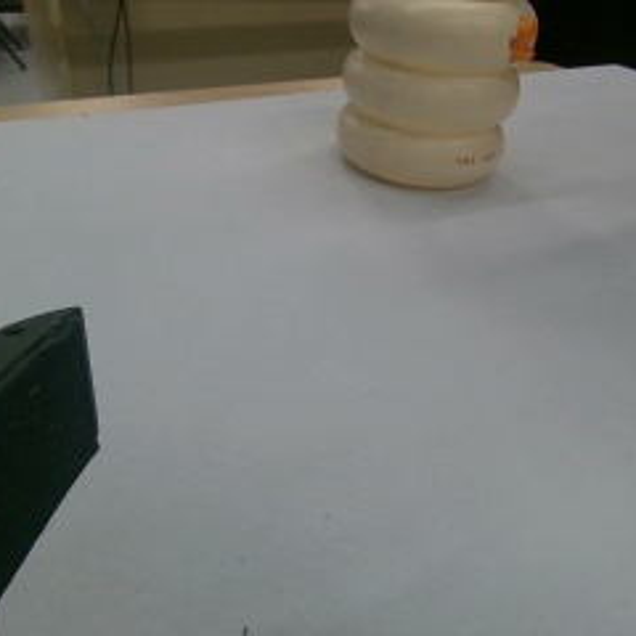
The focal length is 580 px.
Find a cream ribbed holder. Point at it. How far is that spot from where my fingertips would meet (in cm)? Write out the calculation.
Where the fingertips would meet: pixel (366, 328), depth ≈ 11.2 cm
Cream ribbed holder: pixel (430, 78), depth ≈ 30.1 cm
Ahead = object depth - fingertip depth = 30.1 - 11.2 = 18.9 cm
Right of the fingertips ≈ 5.1 cm
Down from the fingertips ≈ -12.8 cm
Distance = sqrt(ahead^2 + right^2 + down^2) = sqrt(18.9^2 + 5.1^2 + (-12.8)^2) = 23.4 cm
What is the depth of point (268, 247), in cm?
27.3
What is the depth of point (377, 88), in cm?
31.2
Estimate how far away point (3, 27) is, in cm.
289.6
